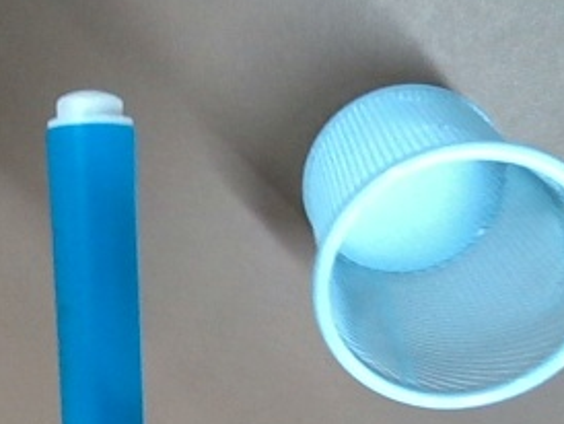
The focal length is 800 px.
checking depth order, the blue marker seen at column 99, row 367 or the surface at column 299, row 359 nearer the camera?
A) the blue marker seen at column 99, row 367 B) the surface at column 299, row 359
A
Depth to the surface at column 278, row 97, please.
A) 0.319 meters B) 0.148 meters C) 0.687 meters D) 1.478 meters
A
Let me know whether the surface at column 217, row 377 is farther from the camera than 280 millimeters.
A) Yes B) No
A
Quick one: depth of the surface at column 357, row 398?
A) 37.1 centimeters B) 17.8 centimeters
A
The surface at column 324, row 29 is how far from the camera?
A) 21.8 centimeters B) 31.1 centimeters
B
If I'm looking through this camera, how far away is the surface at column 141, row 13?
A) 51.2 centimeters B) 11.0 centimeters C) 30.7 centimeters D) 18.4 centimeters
C
